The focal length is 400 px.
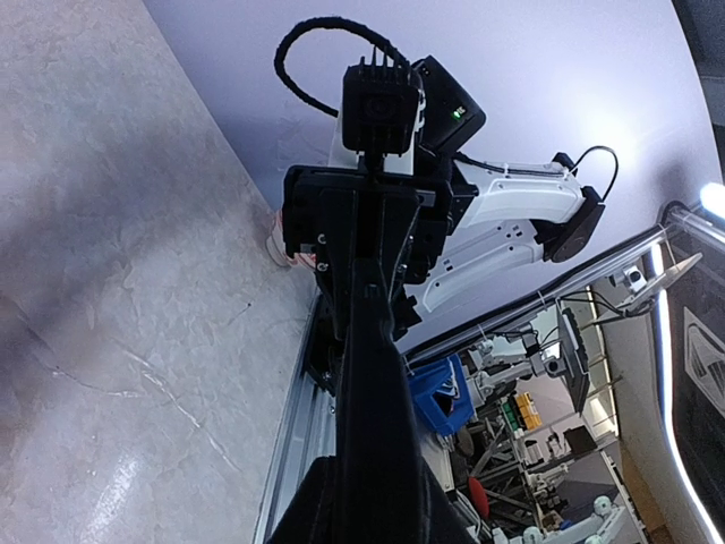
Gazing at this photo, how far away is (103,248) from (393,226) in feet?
0.76

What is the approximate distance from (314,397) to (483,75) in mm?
574

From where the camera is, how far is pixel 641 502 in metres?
3.93

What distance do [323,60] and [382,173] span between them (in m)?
0.49

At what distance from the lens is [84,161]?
0.926 feet

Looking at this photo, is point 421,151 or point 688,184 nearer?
point 421,151

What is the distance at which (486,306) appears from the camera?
31.88 inches

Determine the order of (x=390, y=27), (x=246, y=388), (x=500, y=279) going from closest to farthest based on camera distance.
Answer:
1. (x=246, y=388)
2. (x=390, y=27)
3. (x=500, y=279)

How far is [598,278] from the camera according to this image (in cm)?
75.6

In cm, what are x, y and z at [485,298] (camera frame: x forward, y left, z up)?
(80.0, -25.0, -5.3)

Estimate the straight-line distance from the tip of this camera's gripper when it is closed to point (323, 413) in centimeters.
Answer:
41.4

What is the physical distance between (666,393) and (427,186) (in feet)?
16.36

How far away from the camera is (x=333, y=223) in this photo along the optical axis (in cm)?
20.3

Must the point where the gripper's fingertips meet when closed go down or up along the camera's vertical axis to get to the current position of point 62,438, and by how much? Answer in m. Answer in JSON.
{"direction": "down", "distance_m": 0.045}

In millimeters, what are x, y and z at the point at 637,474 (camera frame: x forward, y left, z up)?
(4168, -3805, -2805)

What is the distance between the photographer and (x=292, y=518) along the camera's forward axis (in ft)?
0.21

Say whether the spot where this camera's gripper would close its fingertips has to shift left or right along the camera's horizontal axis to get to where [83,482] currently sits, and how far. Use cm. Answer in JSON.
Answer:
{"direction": "left", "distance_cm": 16.3}

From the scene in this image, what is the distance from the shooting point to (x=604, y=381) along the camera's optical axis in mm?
4691

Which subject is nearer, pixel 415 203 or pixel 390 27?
pixel 415 203

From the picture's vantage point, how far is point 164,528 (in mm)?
201

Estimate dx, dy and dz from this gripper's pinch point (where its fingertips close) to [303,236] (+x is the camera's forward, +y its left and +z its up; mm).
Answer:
(148, 38, 73)

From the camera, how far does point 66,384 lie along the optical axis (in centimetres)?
19.2

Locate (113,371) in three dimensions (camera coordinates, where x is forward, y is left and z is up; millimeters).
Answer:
(233, 172, -68)

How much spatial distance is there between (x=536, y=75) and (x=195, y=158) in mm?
571

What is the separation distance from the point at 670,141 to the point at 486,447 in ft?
11.71

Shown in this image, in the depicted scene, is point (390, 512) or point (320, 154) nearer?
point (390, 512)

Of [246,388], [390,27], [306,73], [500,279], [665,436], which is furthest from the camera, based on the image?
[665,436]
